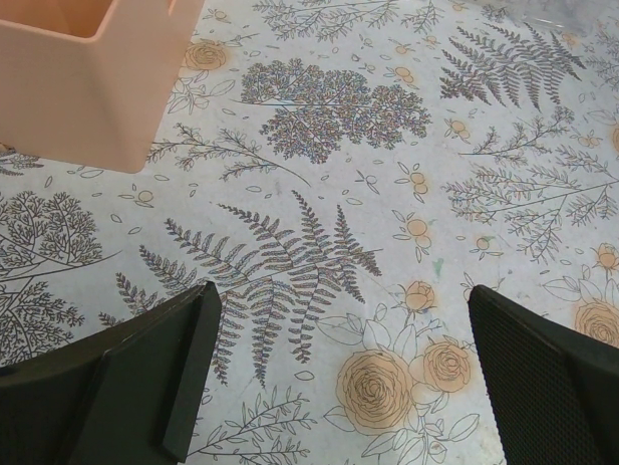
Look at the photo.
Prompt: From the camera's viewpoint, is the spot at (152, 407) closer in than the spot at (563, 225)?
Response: yes

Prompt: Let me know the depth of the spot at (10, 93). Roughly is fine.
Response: Maybe 20 centimetres.

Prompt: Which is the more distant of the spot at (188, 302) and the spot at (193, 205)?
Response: My answer is the spot at (193, 205).

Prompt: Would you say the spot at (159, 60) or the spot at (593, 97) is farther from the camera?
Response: The spot at (593, 97) sits farther back.

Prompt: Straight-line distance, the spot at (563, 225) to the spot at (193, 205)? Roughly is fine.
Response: They're about 24 centimetres apart.

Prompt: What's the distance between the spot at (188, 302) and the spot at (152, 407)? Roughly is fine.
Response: I get 3 centimetres.

